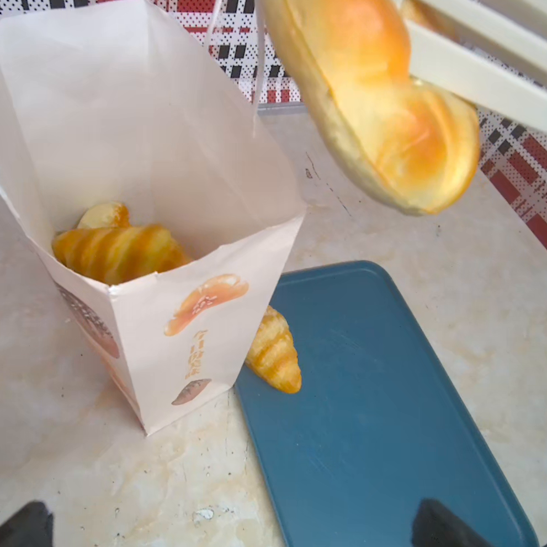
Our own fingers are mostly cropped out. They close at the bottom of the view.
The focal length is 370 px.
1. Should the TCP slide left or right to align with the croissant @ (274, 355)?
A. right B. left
A. right
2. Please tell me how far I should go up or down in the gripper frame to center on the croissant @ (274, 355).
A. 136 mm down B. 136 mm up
A. 136 mm down
